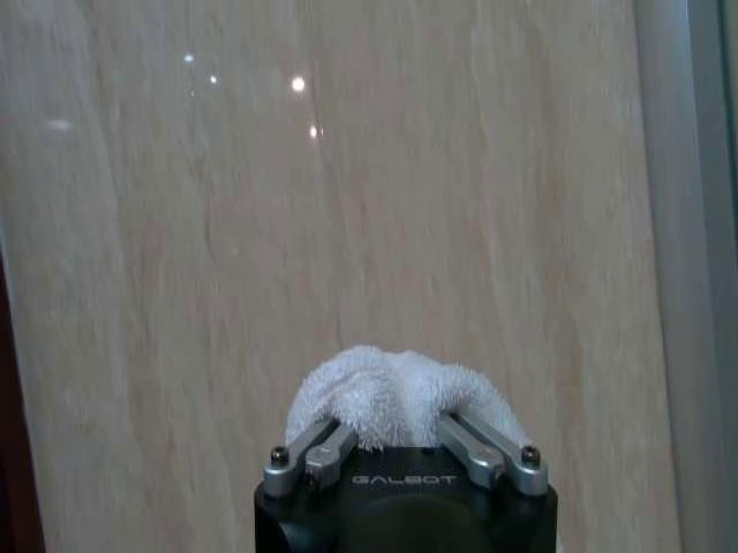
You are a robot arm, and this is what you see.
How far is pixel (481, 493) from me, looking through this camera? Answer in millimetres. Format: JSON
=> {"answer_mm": 121}
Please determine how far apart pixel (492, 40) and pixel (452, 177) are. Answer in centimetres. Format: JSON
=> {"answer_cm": 8.1}
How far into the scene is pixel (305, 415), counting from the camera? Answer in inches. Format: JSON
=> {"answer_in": 6.2}
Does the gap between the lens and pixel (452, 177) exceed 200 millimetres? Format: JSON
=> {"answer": true}
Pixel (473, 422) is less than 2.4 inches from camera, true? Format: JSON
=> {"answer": false}
